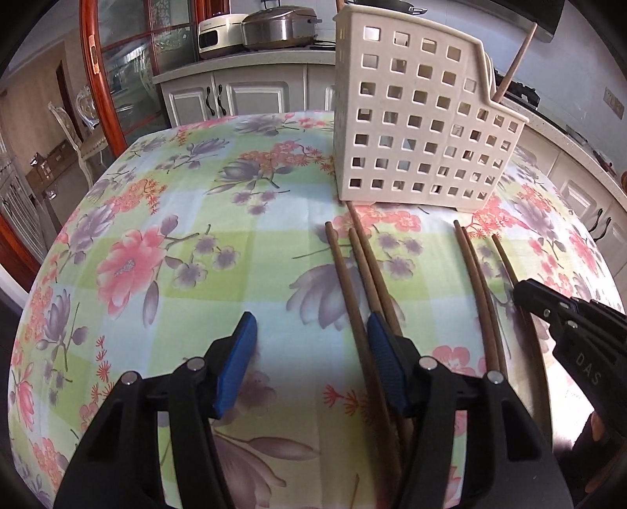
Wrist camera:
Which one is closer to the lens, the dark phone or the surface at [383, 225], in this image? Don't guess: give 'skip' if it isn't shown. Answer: skip
How far is the surface at [391, 272] from where the picture was taken? Answer: About 0.150 m.
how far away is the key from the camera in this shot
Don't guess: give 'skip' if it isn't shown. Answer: skip
